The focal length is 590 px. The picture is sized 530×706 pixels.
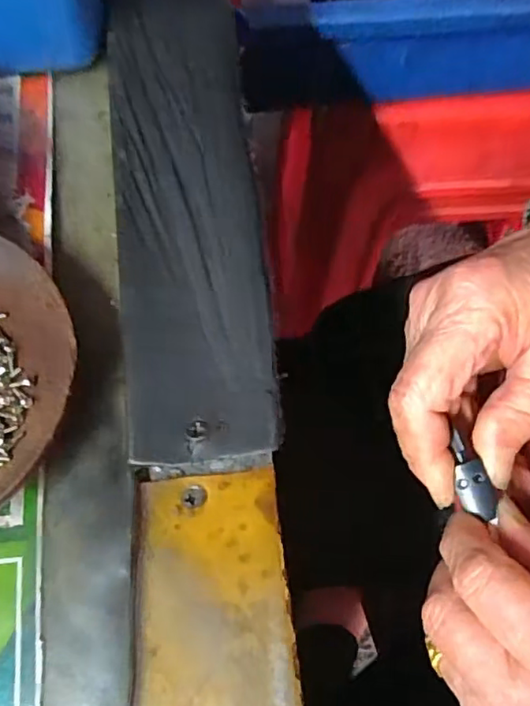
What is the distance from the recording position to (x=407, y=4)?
0.40 meters

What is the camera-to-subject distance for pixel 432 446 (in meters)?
0.21

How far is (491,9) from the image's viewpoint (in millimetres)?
398

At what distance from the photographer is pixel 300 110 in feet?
1.54

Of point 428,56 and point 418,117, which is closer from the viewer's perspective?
point 428,56

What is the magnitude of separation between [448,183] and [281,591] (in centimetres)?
42.0

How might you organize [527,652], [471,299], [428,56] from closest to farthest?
[527,652]
[471,299]
[428,56]

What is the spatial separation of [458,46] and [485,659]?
0.37 metres

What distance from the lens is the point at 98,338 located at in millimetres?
221

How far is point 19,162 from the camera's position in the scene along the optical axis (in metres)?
0.26

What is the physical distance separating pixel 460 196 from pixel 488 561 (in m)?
0.41

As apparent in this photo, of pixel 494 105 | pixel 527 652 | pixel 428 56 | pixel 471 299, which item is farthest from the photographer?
pixel 494 105

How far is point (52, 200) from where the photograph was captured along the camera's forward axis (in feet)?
0.81

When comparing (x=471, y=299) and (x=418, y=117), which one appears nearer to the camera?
(x=471, y=299)

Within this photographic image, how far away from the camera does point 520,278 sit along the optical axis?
0.21 m

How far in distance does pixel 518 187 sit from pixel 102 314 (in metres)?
0.41

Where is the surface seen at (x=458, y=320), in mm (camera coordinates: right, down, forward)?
(64, -6, 207)

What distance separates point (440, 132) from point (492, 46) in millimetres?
67

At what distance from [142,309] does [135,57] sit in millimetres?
112

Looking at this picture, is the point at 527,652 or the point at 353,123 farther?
the point at 353,123

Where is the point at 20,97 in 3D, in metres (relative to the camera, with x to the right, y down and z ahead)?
(-0.100, -0.095, 0.274)

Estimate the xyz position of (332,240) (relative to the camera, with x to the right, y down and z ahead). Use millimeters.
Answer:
(55, -81, 536)

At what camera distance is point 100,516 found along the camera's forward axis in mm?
182
